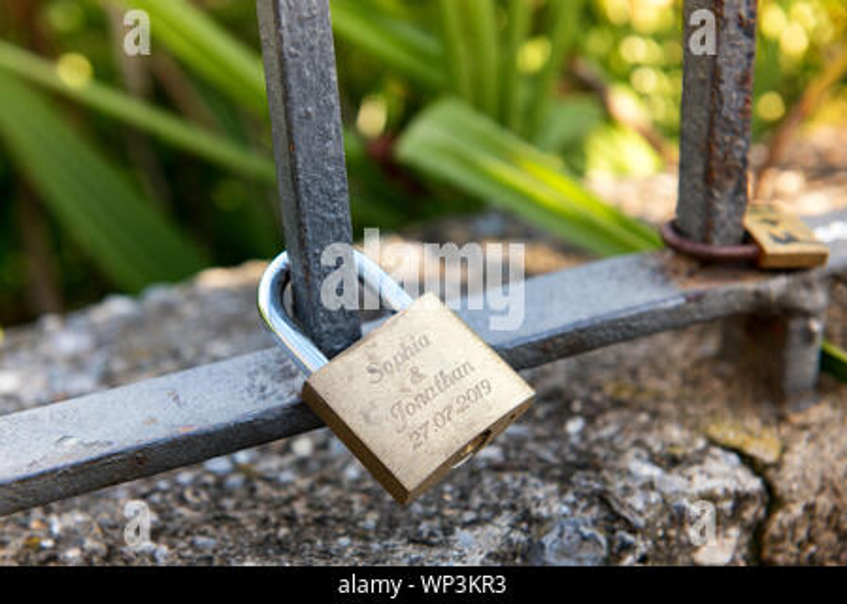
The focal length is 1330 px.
For a 0.52 in opening, is the padlock shackle seen at 287,325 narrow enough?
Answer: No.
Before the grasp: does the brass padlock seen at 402,384 fit within a 2 in grip aperture?
Answer: Yes.
